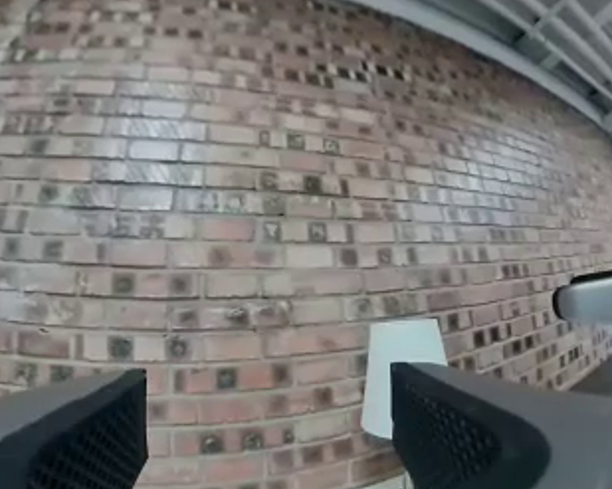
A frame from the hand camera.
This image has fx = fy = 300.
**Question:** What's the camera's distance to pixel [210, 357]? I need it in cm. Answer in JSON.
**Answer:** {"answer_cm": 54.4}

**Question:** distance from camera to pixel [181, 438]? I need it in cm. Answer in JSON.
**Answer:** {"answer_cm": 48.6}

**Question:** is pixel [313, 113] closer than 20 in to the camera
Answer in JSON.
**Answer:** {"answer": false}

